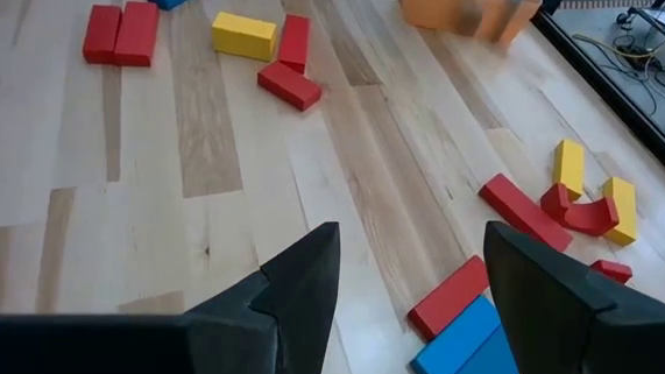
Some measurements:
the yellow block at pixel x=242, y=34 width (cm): 4.0
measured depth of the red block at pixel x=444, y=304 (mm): 276
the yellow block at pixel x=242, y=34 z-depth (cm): 39.0
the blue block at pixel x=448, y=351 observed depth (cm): 25.6
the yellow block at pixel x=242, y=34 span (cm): 6.4
